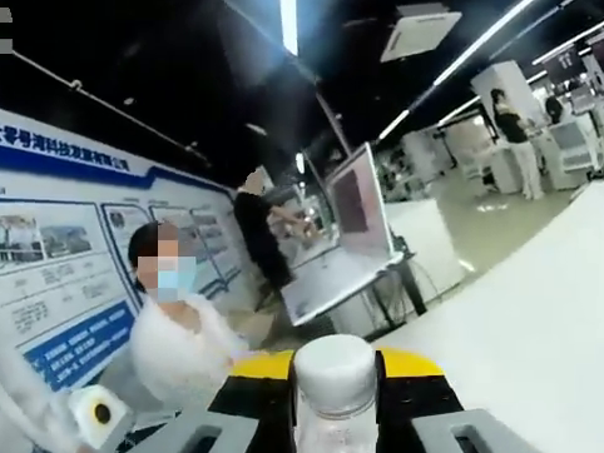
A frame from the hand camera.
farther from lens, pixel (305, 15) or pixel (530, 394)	Pixel (305, 15)
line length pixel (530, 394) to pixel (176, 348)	75 cm
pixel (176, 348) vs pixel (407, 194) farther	Pixel (407, 194)
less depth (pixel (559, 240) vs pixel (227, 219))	Pixel (559, 240)
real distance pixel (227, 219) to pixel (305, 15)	389 cm
